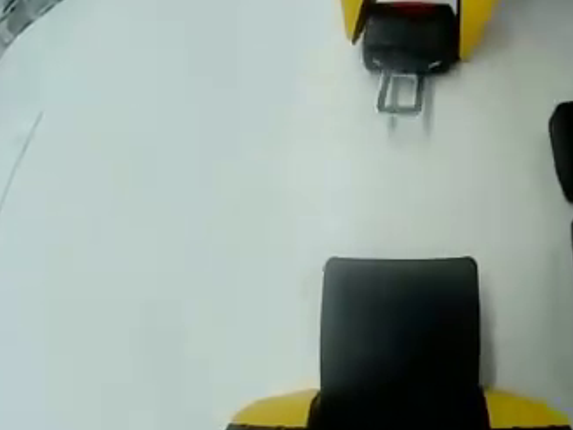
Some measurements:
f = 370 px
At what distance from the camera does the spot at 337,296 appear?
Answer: Approximately 11.7cm.
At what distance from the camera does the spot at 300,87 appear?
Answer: Approximately 20.3cm.
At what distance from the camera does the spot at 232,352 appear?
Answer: Approximately 14.9cm.
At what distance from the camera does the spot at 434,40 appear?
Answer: Approximately 16.9cm.
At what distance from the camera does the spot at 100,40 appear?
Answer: Approximately 34.1cm.
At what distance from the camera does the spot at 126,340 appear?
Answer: Approximately 16.8cm.
